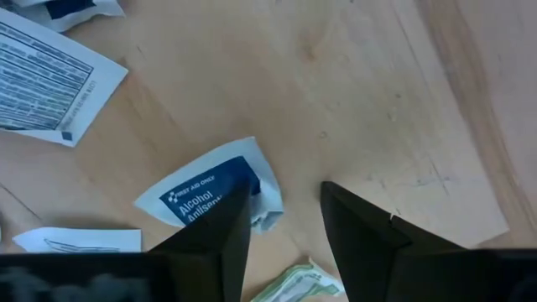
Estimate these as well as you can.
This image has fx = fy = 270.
How far should the fingers shift up or down, in the wrist frame, to be in line with the blue-and-white alcohol wipe sachet at x=213, y=192? In centimetres, please.
Answer: Up by 0.4 cm.
Lateral offset, tool tip to the blue-and-white alcohol wipe sachet at x=213, y=192? In centimetres, please.
Answer: Left by 3.1 cm.
i need the depth for the blue-and-white alcohol wipe sachet at x=213, y=192
In centimetres, please.
Answer: About 10.6 cm.
